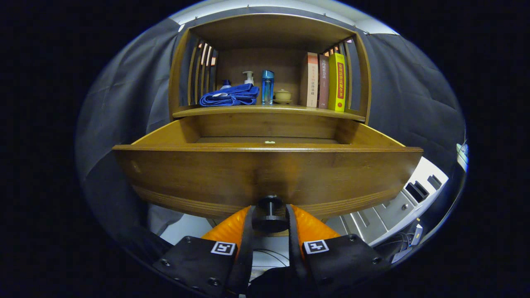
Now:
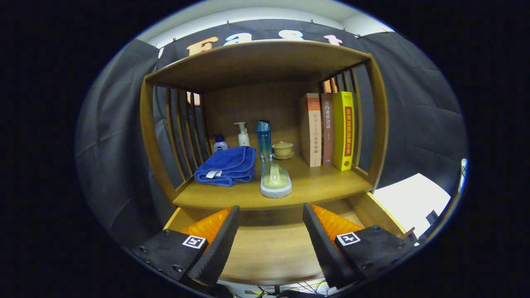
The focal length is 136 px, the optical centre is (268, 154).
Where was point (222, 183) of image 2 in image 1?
[225, 104]
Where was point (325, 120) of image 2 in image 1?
[321, 72]
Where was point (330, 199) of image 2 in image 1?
[324, 117]
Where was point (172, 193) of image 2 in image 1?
[176, 108]
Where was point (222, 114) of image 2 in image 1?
[233, 66]
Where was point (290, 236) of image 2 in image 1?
hidden
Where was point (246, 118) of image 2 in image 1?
[254, 70]
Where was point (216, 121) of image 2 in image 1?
[227, 71]
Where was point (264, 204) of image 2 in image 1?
[264, 109]
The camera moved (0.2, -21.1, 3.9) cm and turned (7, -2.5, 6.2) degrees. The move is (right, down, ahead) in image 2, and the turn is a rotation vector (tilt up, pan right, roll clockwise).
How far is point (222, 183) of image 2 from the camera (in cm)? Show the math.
Match in image 1: (225, 104)
Lens distortion: too large to triangulate
Estimated depth ≈ 37.5 cm
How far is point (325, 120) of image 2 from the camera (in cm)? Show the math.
Match in image 1: (321, 72)
Lens distortion: too large to triangulate
Estimated depth ≈ 40.1 cm
